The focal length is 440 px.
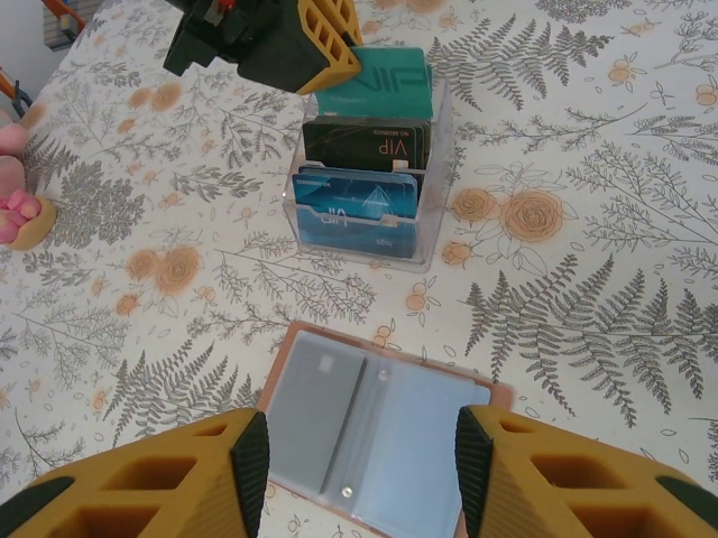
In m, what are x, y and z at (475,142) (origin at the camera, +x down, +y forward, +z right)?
(-0.096, 0.338, 0.088)

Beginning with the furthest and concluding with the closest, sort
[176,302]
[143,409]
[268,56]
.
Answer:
[176,302]
[143,409]
[268,56]

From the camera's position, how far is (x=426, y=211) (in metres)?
0.294

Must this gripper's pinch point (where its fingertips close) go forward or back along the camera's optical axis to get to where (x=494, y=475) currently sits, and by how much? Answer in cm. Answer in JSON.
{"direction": "back", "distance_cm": 2.3}

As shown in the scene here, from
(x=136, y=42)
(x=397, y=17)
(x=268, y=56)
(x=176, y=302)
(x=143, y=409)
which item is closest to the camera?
(x=268, y=56)

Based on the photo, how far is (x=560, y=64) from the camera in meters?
0.340

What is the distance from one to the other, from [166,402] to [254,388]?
0.077 m

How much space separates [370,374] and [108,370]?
9.22 inches

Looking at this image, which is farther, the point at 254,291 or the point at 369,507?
the point at 254,291

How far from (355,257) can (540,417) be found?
0.163 metres

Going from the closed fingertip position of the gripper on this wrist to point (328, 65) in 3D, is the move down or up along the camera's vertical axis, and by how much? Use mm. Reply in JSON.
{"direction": "up", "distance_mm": 148}

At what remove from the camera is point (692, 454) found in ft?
0.743

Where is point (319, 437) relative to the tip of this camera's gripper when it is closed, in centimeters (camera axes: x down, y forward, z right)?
(7.4, 18.8, -2.7)

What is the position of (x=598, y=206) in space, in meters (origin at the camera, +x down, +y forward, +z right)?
(-0.040, 0.290, 0.157)

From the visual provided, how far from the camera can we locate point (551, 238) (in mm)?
292

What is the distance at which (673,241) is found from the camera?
267 millimetres

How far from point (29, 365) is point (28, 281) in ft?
0.307

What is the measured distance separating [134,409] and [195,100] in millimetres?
314

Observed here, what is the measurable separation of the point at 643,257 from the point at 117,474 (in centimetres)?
29.5

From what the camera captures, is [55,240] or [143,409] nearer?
[143,409]

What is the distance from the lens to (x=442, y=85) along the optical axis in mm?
289

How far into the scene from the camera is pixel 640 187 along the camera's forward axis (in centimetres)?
28.6

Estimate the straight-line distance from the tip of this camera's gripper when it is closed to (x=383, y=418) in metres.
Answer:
0.190

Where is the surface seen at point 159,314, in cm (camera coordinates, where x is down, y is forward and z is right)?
(3.9, 37.3, -17.0)

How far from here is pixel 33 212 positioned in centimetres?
44.5

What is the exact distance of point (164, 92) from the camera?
49.0cm

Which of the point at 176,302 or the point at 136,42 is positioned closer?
the point at 176,302
